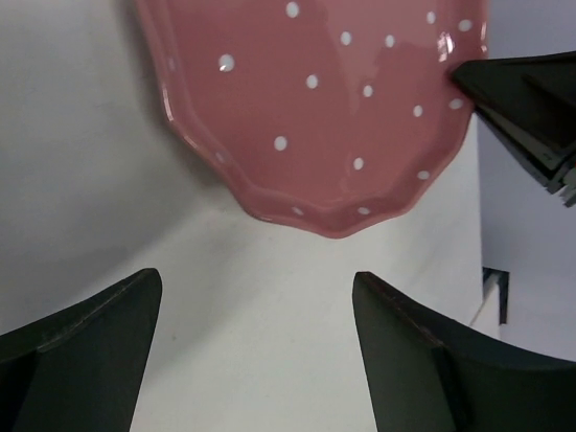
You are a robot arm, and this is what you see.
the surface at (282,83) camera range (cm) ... 19.2
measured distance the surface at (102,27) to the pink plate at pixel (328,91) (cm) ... 10.5
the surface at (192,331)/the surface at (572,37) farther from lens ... surface at (572,37)
